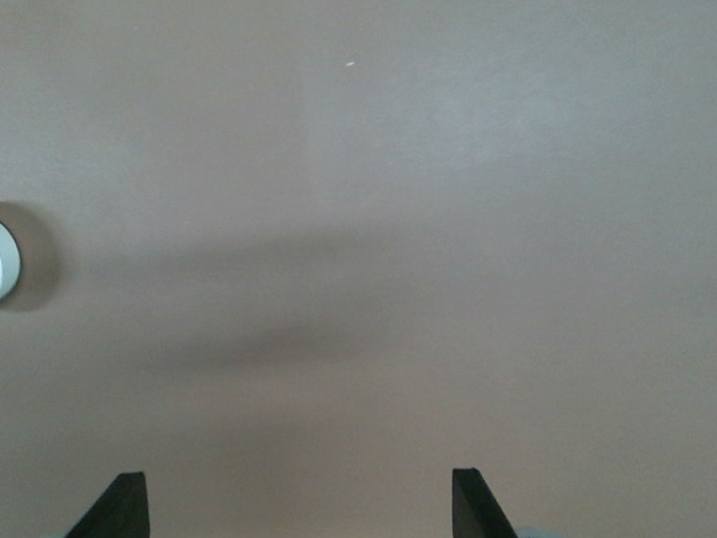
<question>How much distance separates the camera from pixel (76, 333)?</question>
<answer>roughly 55.1 centimeters</answer>
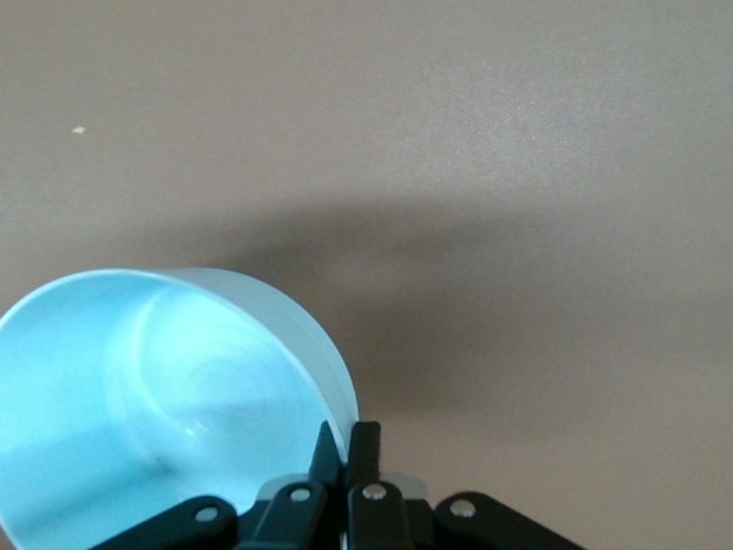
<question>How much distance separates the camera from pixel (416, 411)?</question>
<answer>roughly 29.2 centimeters</answer>
